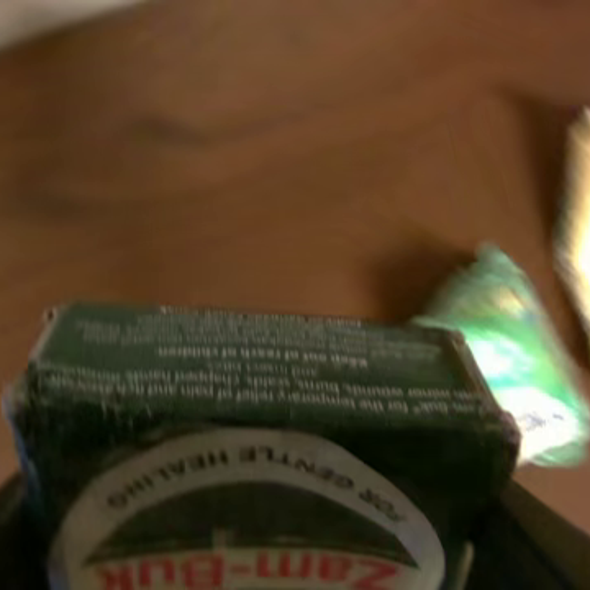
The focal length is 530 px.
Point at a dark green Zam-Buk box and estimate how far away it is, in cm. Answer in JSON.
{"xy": [263, 408], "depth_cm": 6.5}
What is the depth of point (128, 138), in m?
0.291
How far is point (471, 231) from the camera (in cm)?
33.8
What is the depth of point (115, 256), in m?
0.277
